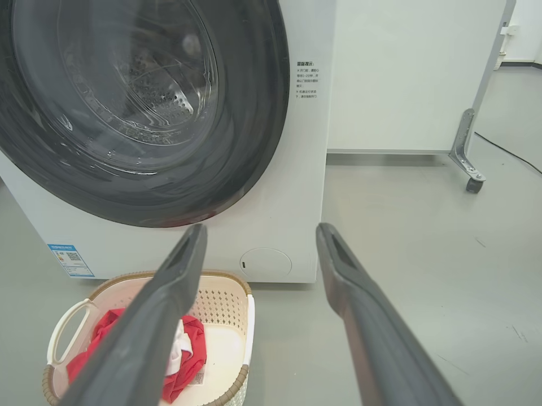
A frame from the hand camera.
range the surface at column 352, row 137 to the surface at column 476, row 213:
0.498 meters.
nearer the camera, the surface at column 476, row 213 or the surface at column 352, row 137:
The surface at column 476, row 213.
spatial distance the surface at column 54, row 137 to the surface at column 58, row 60:
0.120 meters.
the surface at column 54, row 137 depth:
0.461 meters.
camera depth of the surface at column 56, row 207:
0.538 meters.
